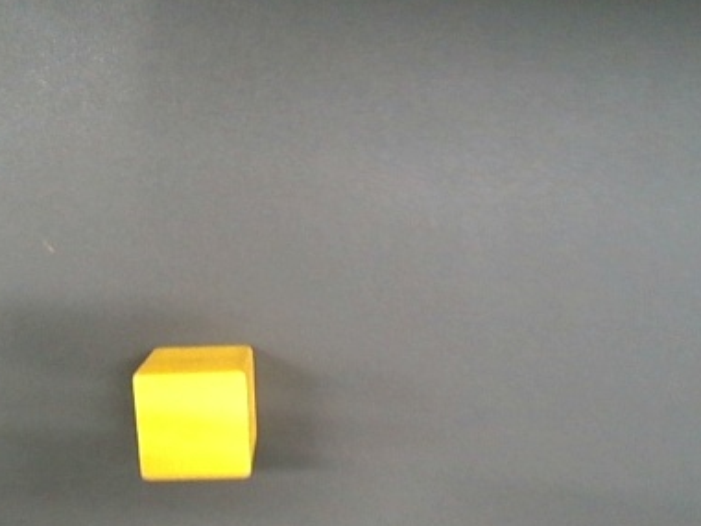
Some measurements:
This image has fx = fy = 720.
<question>Depth of the spot at pixel <93, 397> from the viewer?
1) 339 mm 2) 547 mm</question>
<answer>1)</answer>
<question>So how far away from us is the spot at pixel <650, 102> in this picture?
1) 56 mm 2) 103 mm 3) 353 mm 4) 191 mm</question>
<answer>3)</answer>
<question>Estimate how far from the lens the spot at pixel <26, 71> is.
1) 2611 mm 2) 1302 mm 3) 650 mm 4) 324 mm</question>
<answer>4)</answer>
<question>Is it more than 220 mm from the camera to the spot at pixel <556, 488>?
1) No 2) Yes</question>
<answer>2)</answer>
<question>Tell me the distance from the camera to the spot at pixel <692, 292>.
1) 82 mm 2) 363 mm 3) 764 mm 4) 173 mm</question>
<answer>2)</answer>
<question>Can you measure the spot at pixel <72, 449> to the spot at pixel <556, 488>?
1) 246 mm 2) 124 mm 3) 489 mm</question>
<answer>1)</answer>
<question>What depth would a depth sensor at the camera report for the spot at pixel <307, 28>?
1) 628 mm 2) 1174 mm 3) 335 mm 4) 2197 mm</question>
<answer>3)</answer>
